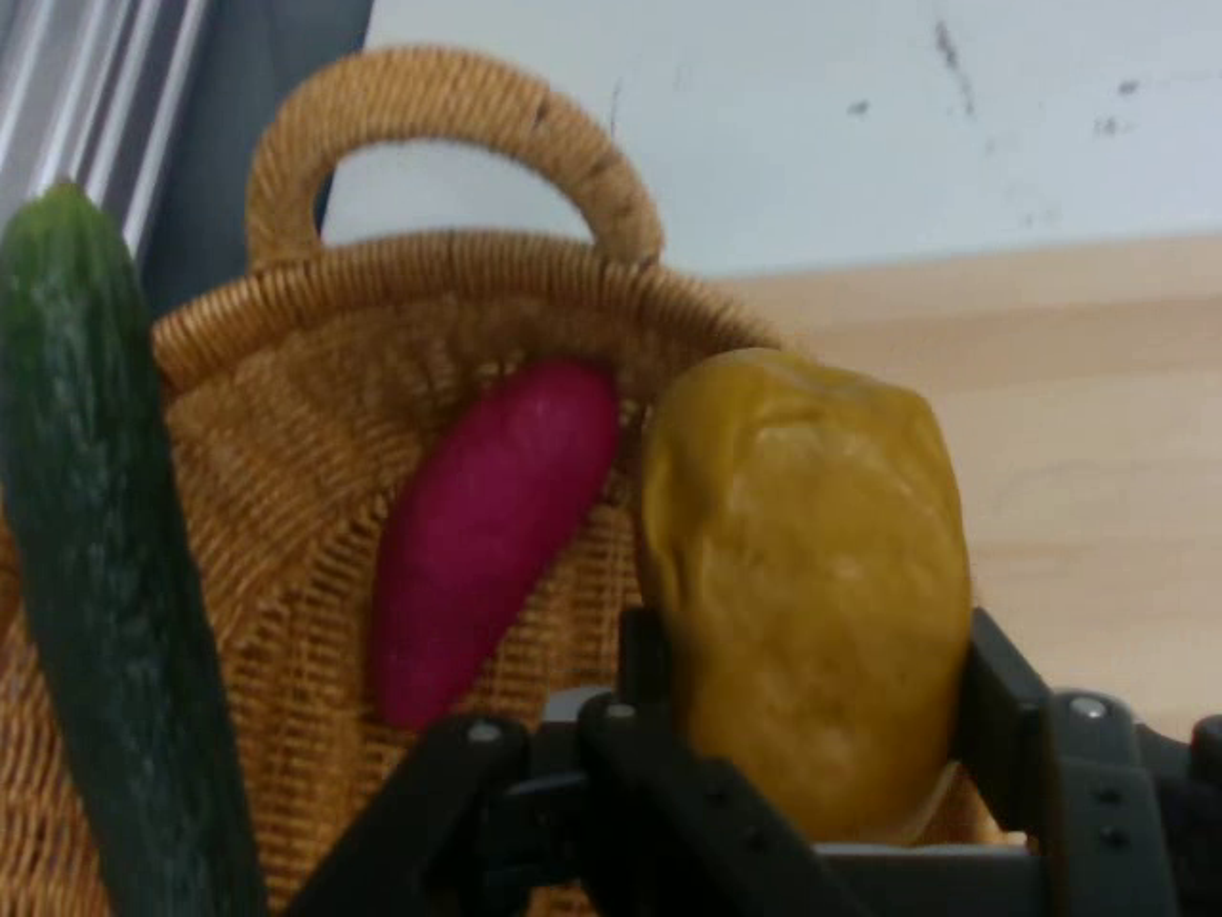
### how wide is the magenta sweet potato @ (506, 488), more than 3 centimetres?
yes

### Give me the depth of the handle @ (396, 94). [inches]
around 10.3 inches

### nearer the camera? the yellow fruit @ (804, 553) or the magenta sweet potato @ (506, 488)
the yellow fruit

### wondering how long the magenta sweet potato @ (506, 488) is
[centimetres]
around 10.2 centimetres

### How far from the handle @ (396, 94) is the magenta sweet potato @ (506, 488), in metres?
around 0.098 metres

